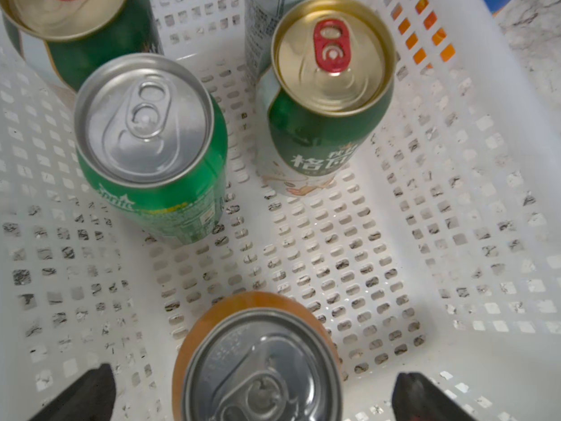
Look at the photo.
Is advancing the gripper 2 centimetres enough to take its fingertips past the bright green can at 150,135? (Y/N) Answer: N.
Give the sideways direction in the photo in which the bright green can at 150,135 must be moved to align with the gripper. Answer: Right.
